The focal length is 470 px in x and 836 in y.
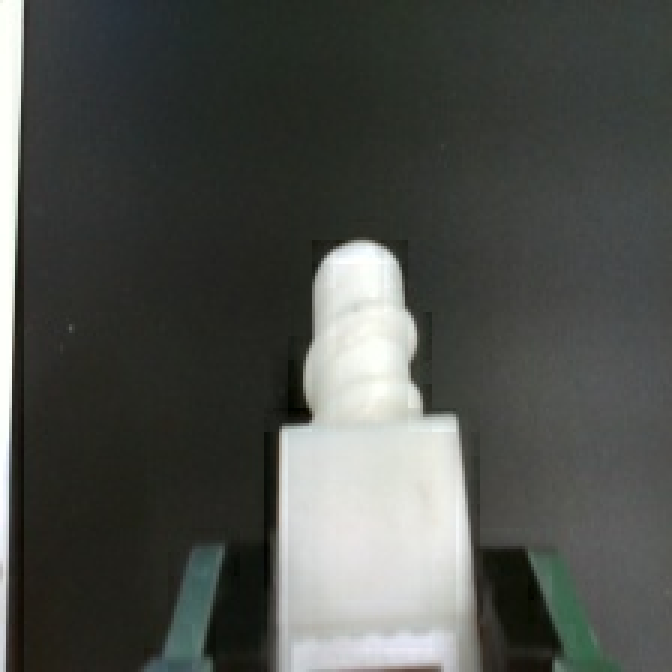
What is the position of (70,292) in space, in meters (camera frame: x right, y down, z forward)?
(-0.075, -0.006, 0.132)

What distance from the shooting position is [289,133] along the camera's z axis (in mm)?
148

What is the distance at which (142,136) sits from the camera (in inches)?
5.82

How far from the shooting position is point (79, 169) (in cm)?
14.4

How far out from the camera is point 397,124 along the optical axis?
0.488 feet

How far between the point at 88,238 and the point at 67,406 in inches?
1.18

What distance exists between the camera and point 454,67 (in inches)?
6.12

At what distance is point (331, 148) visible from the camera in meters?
0.146

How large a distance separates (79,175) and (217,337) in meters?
0.055

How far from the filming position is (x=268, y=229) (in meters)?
0.138

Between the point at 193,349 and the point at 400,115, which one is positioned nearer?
the point at 193,349

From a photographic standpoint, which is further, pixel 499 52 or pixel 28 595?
pixel 499 52

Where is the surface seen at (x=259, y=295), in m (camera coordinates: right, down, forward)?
(-0.023, -0.006, 0.132)

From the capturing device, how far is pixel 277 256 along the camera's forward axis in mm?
136

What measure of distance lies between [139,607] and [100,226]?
65 millimetres

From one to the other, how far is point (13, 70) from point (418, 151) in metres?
0.133
